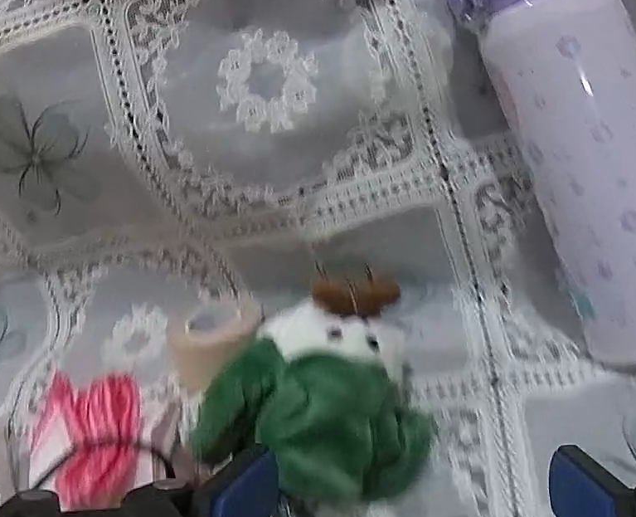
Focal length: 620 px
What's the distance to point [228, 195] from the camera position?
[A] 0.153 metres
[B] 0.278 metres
B
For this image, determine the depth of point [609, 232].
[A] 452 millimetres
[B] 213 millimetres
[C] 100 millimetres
B
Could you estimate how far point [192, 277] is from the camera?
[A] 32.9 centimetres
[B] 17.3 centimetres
A
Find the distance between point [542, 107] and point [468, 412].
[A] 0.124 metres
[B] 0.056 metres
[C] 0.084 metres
A
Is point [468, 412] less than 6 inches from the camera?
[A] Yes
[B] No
B
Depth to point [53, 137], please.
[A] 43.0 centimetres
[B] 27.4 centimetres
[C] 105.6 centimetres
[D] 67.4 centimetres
B
